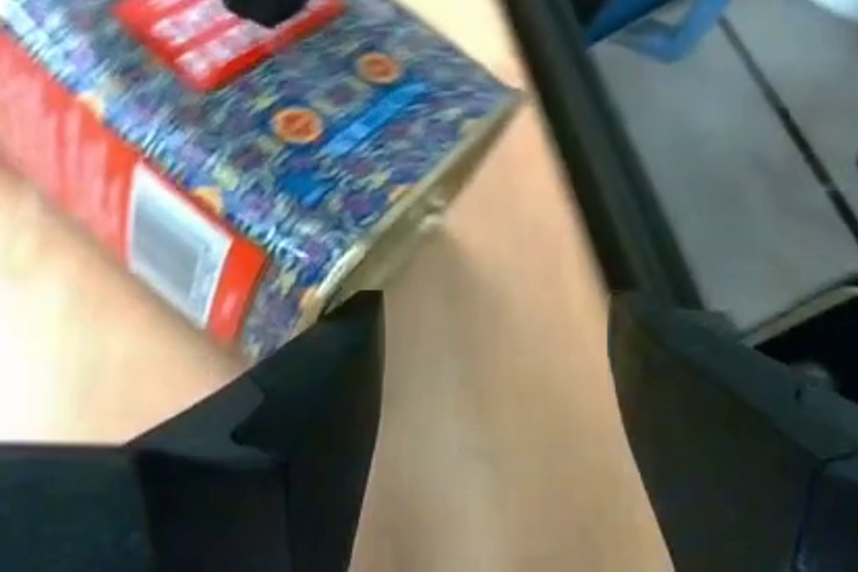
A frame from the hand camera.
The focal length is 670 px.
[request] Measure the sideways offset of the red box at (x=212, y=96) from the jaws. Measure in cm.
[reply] Left by 4.0 cm.
